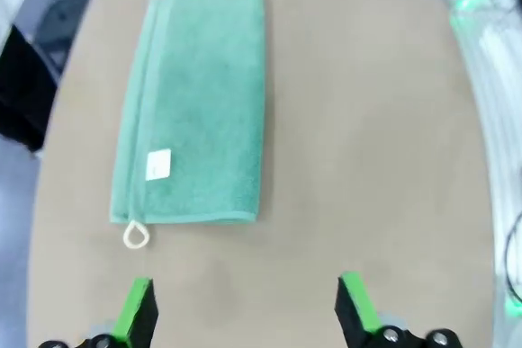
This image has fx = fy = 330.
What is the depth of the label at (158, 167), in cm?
39.8
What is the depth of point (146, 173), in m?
0.375
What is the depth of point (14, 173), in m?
1.417
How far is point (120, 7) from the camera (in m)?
0.446
